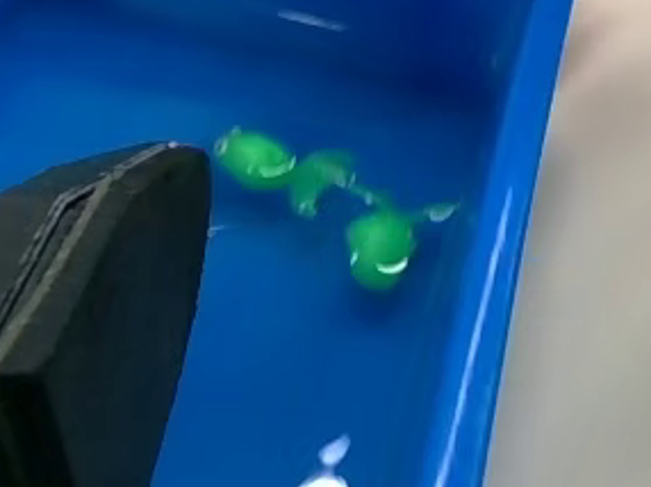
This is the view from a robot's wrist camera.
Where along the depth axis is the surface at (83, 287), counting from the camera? 6.6 centimetres
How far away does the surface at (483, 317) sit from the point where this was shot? 16.9 centimetres
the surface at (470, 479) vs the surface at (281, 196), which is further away The surface at (281, 196)
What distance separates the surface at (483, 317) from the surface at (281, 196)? 9.9 centimetres
